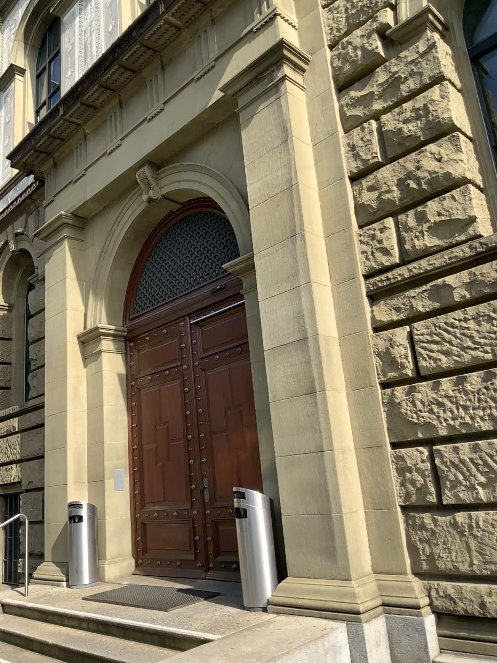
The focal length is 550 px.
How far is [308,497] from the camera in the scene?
4.82 metres

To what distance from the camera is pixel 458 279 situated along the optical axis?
4.46 meters

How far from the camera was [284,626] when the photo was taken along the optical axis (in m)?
4.09

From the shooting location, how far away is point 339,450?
466cm

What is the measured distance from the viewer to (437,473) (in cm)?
432

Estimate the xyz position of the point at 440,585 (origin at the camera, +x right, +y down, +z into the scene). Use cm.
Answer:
(145, 197, 417)

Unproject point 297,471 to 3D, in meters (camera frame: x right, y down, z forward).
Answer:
(0.45, 1.31, 4.94)

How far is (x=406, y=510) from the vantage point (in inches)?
177

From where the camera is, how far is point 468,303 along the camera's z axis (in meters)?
4.35

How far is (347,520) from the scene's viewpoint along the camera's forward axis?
14.7 ft

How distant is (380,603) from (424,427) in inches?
56.0

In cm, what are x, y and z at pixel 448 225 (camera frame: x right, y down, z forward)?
(167, -83, 461)

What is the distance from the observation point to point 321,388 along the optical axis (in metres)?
4.89

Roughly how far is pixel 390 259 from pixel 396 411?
53.7 inches
